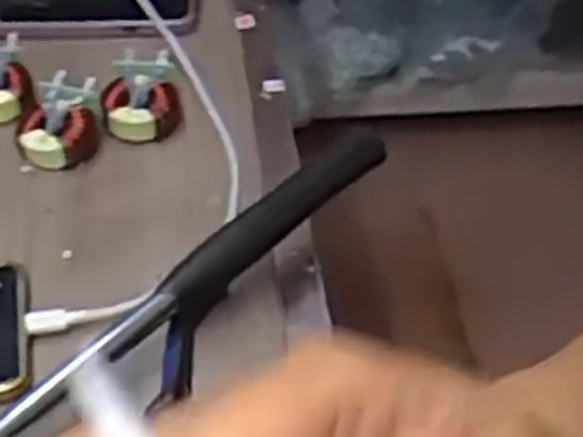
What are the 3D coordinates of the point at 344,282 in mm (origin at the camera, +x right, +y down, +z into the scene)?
(69, 88, 1433)

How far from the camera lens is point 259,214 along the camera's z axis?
0.46 meters

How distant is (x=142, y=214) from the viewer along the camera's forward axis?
20.31 inches

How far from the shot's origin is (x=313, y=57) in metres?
1.56

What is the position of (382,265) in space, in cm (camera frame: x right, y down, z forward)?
(12.1, 6.5, 144.6)

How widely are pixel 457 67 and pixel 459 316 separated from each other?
0.40 metres

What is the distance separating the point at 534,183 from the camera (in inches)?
64.57

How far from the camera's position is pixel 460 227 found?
1.53 metres

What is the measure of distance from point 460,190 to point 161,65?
1.07 m

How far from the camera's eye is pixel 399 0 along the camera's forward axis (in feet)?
5.46

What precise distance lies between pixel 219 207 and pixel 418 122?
3.894 ft

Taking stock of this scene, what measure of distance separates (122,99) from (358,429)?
0.40 m

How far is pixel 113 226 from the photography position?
1.664 ft

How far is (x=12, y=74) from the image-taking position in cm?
56.9

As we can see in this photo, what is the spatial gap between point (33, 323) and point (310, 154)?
1.21 meters

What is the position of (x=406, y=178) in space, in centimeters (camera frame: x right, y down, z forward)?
(16.6, -5.9, 155.8)

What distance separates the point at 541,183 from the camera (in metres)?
1.65
